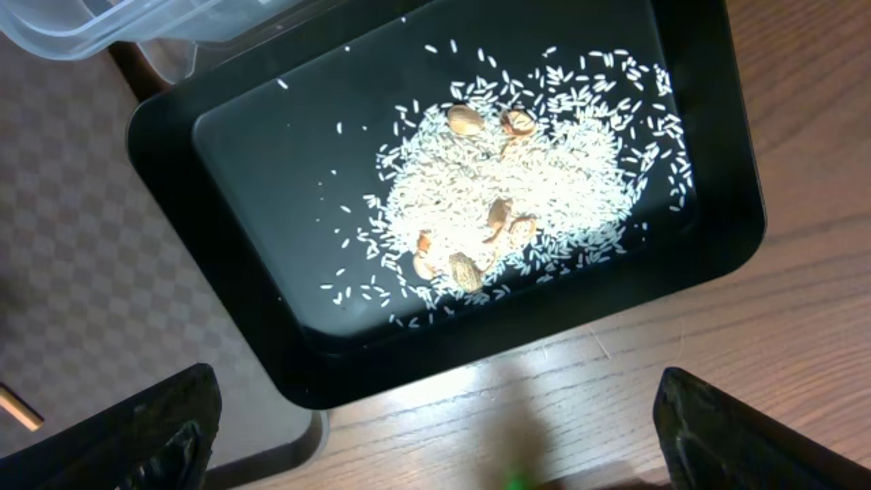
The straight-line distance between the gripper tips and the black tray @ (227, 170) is 0.206m.
